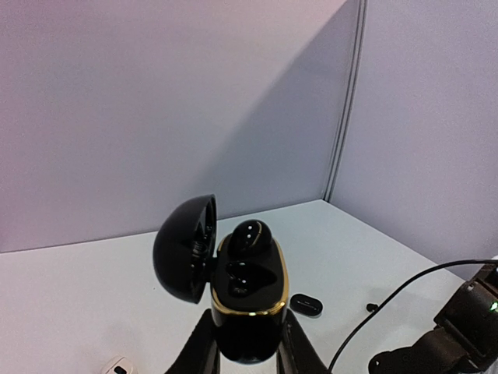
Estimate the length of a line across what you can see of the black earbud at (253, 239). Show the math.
Real size ~ 1.3 cm
Edges: (230, 239), (271, 239)
Size in pixels = 271 - 230 = 41 px
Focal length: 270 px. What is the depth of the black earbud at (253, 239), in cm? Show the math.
Distance from the camera = focal length * real size / size in pixels = 270 * 1.3 / 41 = 8.6 cm
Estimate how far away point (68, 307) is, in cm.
37.6
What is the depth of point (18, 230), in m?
0.446
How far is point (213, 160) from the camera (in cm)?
70.7
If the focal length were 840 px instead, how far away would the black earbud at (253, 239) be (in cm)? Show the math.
Distance from the camera = focal length * real size / size in pixels = 840 * 1.3 / 41 = 26.6 cm
